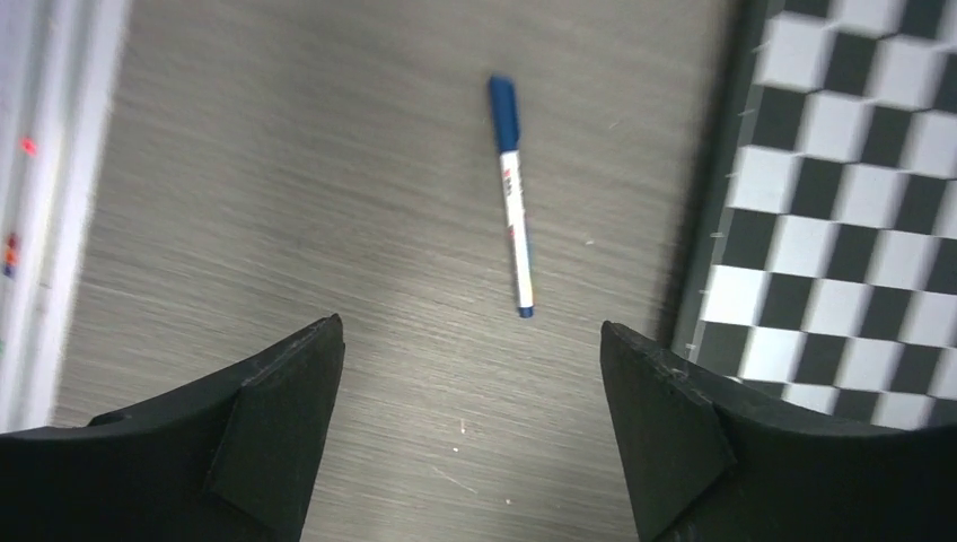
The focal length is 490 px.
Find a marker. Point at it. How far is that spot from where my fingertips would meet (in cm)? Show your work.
Where the fingertips would meet: at (470, 332), depth ≈ 14.9 cm
Marker: at (514, 203), depth ≈ 28.5 cm
Ahead = object depth - fingertip depth = 28.5 - 14.9 = 13.6 cm
Right of the fingertips ≈ 2.3 cm
Down from the fingertips ≈ -5.9 cm
Distance = √(ahead² + right² + down²) = √(13.6² + 2.3² + (-5.9)²) = 15.0 cm
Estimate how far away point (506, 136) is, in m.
0.273
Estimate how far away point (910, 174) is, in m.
0.288
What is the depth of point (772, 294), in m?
0.296
